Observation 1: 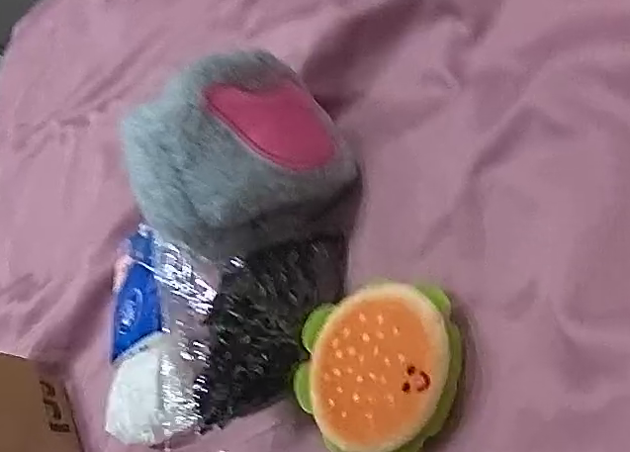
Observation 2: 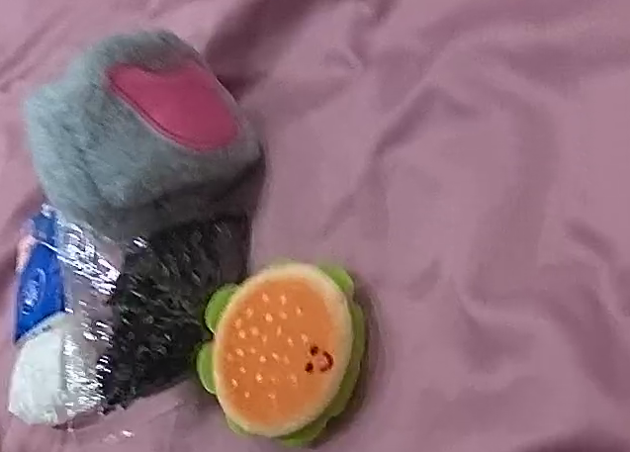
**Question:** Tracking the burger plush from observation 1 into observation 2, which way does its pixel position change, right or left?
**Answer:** Left

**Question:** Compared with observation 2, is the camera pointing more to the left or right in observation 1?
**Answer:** Left

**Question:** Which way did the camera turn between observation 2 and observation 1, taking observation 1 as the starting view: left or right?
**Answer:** Right

